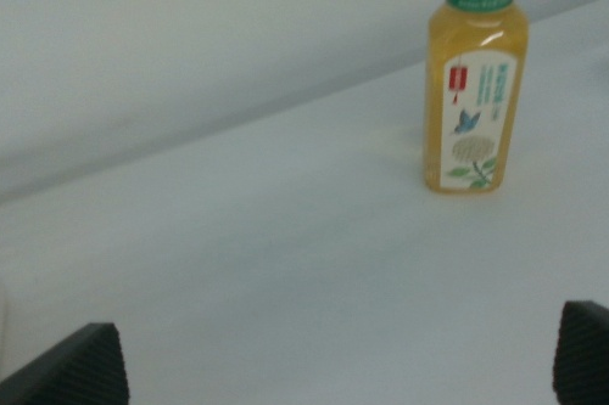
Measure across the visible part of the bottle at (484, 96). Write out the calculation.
Physical size ≈ 6.0 cm
Opposite edges: (425, 93), (517, 99)
Size in pixels = √((517 − 425)² + (99 − 93)²) = 92 px
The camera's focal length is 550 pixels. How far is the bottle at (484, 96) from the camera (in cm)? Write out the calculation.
Distance = focal length × physical size ÷ size in pixels = 550 × 6.0 ÷ 92 = 35.9 cm
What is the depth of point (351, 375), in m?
0.341
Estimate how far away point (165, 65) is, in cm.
51.5
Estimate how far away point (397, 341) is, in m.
0.354
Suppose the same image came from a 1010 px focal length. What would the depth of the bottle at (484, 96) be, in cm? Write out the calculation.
Distance = focal length × physical size ÷ size in pixels = 1010 × 6.0 ÷ 92 = 65.9 cm
